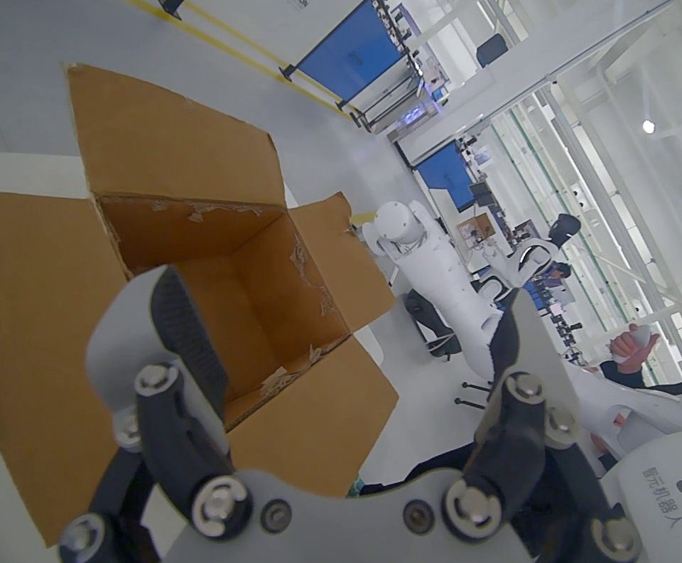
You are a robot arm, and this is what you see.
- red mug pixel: not in frame
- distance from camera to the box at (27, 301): 0.23 m
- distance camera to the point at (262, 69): 3.00 m
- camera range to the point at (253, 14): 2.60 m
